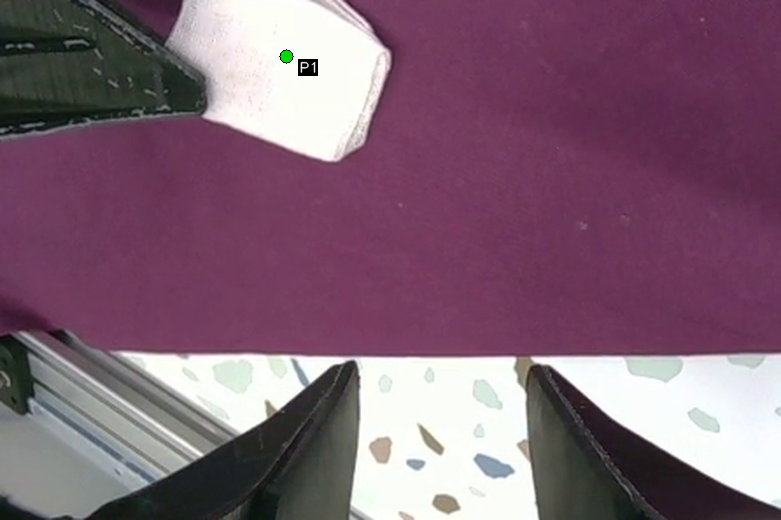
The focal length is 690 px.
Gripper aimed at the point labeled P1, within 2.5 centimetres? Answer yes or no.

No.

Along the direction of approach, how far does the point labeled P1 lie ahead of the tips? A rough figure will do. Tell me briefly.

That'd be 12 centimetres.

